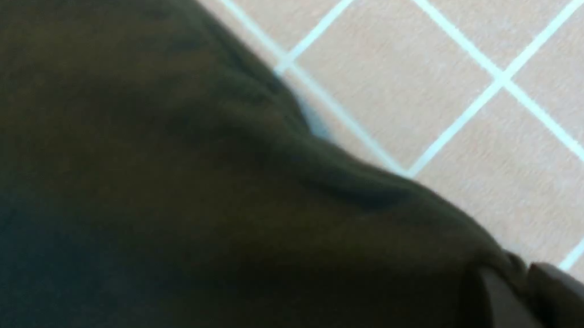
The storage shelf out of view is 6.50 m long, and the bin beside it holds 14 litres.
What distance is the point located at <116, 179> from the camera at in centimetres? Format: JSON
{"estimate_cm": 14.4}
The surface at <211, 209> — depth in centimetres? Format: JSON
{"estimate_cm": 14.1}
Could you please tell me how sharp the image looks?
Rather soft and blurry.
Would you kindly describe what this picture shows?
A dark, draped piece of fabric lies over a beige surface marked with a grid of pale lines.
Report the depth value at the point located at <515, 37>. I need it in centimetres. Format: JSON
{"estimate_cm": 15.1}
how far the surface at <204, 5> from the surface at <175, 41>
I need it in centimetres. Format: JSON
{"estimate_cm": 1.6}
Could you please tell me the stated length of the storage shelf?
6.50 m
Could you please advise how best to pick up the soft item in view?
Gently pinch a raised fold of the fabric and lift it slowly.
